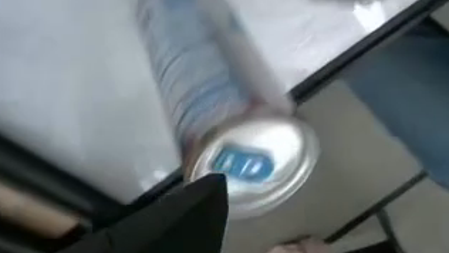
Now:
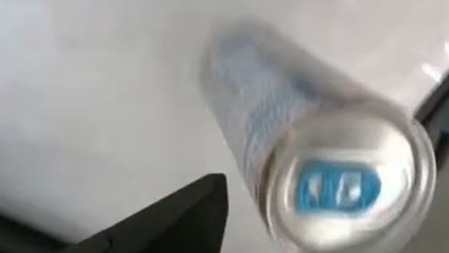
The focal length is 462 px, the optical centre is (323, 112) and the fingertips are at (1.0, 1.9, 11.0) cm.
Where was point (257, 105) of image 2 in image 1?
[196, 84]
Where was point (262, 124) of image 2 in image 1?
[198, 105]
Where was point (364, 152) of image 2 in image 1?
[268, 145]
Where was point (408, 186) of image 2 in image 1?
[293, 168]
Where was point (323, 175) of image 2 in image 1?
[236, 156]
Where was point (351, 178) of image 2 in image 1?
[255, 160]
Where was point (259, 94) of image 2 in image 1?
[198, 72]
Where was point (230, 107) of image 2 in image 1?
[167, 65]
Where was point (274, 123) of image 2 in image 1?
[209, 111]
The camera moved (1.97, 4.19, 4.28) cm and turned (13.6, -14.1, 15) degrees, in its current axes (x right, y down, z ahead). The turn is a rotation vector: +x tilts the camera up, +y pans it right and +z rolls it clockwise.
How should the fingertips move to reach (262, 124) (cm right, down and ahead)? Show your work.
Match in image 1: (198, 105)
Lens distortion: small
Corrected for the turn = (198, 105) rotated by (-13.6, 14.1, -15) degrees = (329, 232)
Parallax in y = 232 - 124 = 108 px
Pixels from centre = 232 - 112 = 120 px
Depth = (focal length · move down - pixels from centre · move ahead) / parallax = (462 · 4.19 - 120 · 4.28) / 108 = (1935.78 - 513.6) / 108 = 1422.18 / 108 = 13.2 cm
Right of the camera = (x - centre x) · depth / focal length = (262 - 323) · 13.2 / 462 = -1.7 cm
Down from the camera = (y - centre y) · depth / focal length = (124 - 112) · 13.2 / 462 = 0.3 cm
Offset = (right, down, depth) - fingertips = (-1.7, 0.3, 13.2) - (1.0, 1.9, 11.0) = (-2.7, -1.6, 2.2) cm
Is that point where the fingertips would close? no
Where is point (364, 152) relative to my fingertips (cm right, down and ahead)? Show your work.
Match in image 1: (268, 145)
Lens distortion: small
Corrected for the turn = (268, 145) rotated by (-13.6, 14.1, -15) degrees = (408, 258)
Parallax in y = 258 - 152 = 106 px
Pixels from centre = 258 - 112 = 146 px
Depth = (focal length · move down - pixels from centre · move ahead) / parallax = (462 · 4.19 - 146 · 4.28) / 106 = (1935.78 - 624.88) / 106 = 1310.9 / 106 = 12.4 cm
Right of the camera = (x - centre x) · depth / focal length = (364 - 323) · 12.4 / 462 = 1.1 cm
Down from the camera = (y - centre y) · depth / focal length = (152 - 112) · 12.4 / 462 = 1.1 cm
Offset = (right, down, depth) - fingertips = (1.1, 1.1, 12.4) - (1.0, 1.9, 11.0) = (0.1, -0.8, 1.4) cm
Is that point where the fingertips would close? no
